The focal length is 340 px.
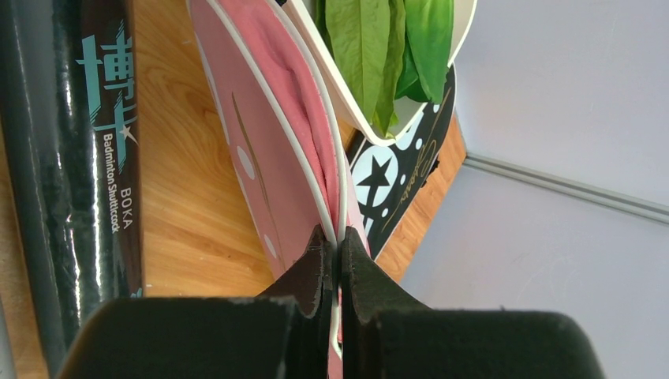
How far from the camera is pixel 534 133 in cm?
68.7

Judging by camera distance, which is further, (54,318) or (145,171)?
(145,171)

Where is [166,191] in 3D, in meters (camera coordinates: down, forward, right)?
(-0.001, 0.300, -0.155)

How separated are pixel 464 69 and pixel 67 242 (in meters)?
0.63

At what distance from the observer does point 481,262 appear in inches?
31.70

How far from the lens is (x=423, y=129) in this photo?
569 mm

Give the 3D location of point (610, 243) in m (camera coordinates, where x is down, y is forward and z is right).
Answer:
(0.108, 0.711, 0.570)

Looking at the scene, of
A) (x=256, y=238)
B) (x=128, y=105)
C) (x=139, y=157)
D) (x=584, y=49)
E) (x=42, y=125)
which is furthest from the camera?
(x=584, y=49)

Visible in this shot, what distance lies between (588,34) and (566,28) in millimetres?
28

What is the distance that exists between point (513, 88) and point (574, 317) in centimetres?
48.0

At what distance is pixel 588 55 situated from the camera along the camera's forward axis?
0.47m

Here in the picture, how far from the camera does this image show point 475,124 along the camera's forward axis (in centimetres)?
76.6

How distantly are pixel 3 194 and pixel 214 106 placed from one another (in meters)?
0.16

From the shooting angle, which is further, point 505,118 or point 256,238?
point 505,118

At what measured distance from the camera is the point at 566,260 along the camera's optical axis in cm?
73.4

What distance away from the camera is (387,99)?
1.229 feet

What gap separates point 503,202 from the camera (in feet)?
2.75

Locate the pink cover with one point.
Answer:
[269, 158]
